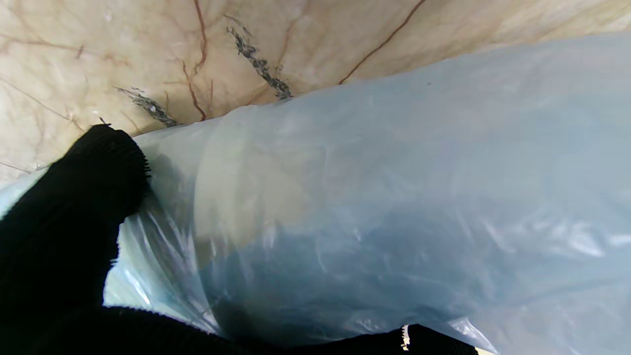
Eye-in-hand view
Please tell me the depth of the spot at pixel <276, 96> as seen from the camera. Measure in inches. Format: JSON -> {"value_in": 4.2}
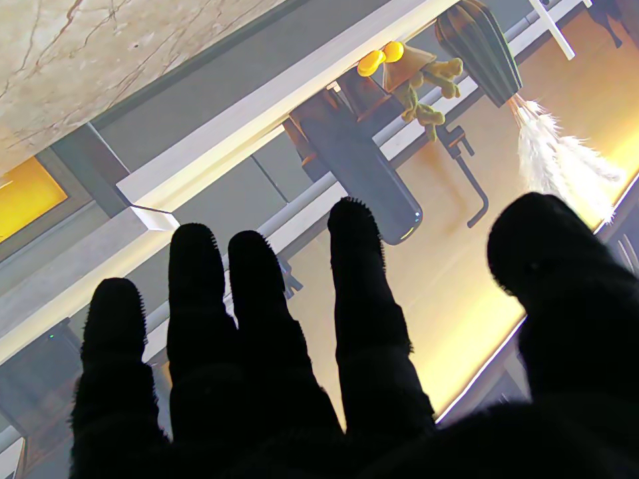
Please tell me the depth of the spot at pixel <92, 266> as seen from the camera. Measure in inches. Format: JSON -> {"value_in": 16.7}
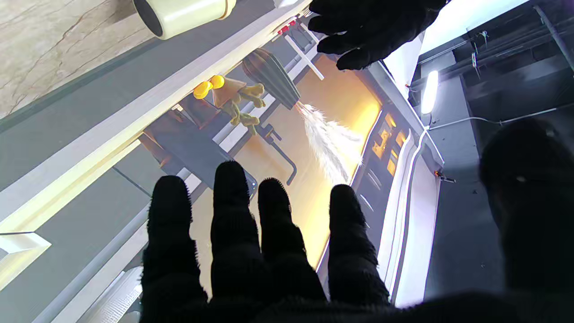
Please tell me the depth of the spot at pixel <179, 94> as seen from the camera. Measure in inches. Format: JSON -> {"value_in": 20.9}
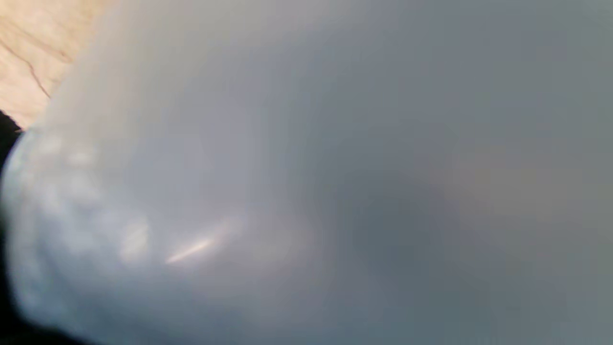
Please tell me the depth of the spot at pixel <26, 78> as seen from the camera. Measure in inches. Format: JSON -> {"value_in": 3.5}
